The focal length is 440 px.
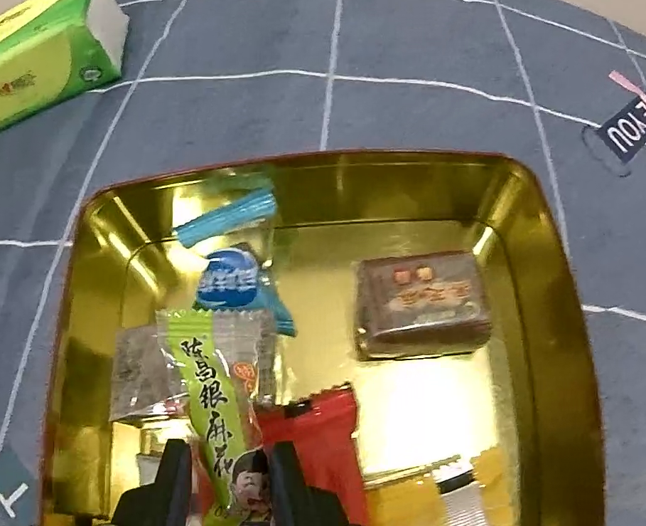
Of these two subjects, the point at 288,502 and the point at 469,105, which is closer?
the point at 288,502

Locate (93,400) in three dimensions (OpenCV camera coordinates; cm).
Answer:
(-8.4, 5.0, 13.9)

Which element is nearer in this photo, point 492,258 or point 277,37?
point 492,258

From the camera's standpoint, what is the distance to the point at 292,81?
24.3 cm

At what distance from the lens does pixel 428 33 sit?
0.265 meters

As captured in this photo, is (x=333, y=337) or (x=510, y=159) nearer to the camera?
(x=510, y=159)

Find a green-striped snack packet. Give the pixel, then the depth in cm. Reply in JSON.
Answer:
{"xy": [218, 406], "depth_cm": 11.7}

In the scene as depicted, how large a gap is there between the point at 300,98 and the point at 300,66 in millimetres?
31

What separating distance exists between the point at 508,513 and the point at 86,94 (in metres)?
0.328

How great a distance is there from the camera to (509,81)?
244 millimetres

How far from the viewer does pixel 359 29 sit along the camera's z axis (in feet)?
0.877

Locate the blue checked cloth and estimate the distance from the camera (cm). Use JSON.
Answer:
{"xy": [236, 78], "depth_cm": 24.8}

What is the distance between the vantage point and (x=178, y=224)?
0.583ft

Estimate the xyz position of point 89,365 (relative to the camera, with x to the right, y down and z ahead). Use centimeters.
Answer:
(-8.5, 3.6, 13.9)

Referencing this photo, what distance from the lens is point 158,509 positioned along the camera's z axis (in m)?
0.075

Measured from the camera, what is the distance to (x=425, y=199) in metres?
0.180

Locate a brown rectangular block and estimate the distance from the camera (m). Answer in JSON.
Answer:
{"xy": [421, 306], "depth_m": 0.154}

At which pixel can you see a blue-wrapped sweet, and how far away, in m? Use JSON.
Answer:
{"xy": [232, 282], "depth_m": 0.160}

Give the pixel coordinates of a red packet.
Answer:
(311, 471)

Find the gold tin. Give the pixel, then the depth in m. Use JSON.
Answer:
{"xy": [562, 285], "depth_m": 0.136}

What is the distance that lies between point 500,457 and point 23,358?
209mm

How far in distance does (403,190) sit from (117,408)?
0.451ft

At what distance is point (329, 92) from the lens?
237 millimetres
